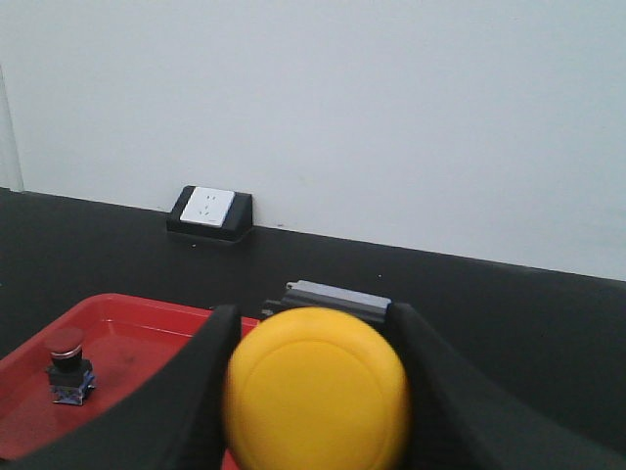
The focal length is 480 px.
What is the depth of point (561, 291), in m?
0.80
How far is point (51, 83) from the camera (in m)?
1.01
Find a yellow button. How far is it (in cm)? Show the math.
Location: (316, 397)
Edges: (225, 388), (407, 388)
Apparent size = 407 - 225 = 182 px
Actual size ~ 3.7 cm
Depth = focal length * actual size / apparent size = 480 * 3.7 / 182 = 9.8 cm
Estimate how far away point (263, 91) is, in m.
0.89
